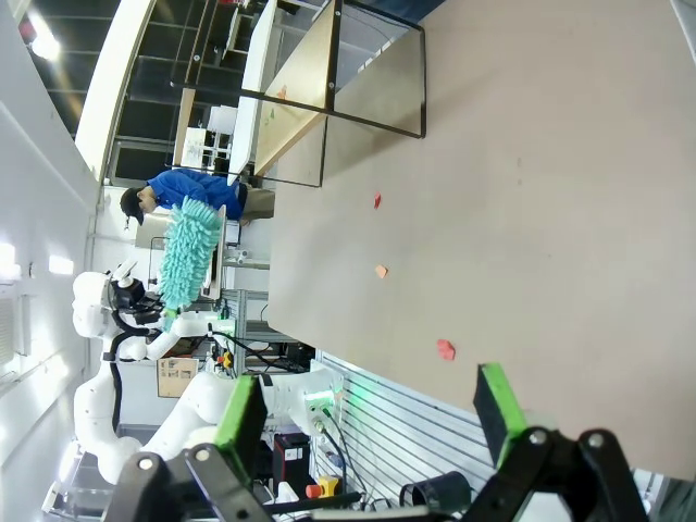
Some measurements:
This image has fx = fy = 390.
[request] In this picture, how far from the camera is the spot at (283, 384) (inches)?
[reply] 40.5 inches
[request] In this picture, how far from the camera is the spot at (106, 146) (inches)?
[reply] 165.3 inches
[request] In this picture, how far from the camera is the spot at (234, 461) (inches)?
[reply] 3.9 inches
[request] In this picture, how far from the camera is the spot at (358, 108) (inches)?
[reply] 29.6 inches
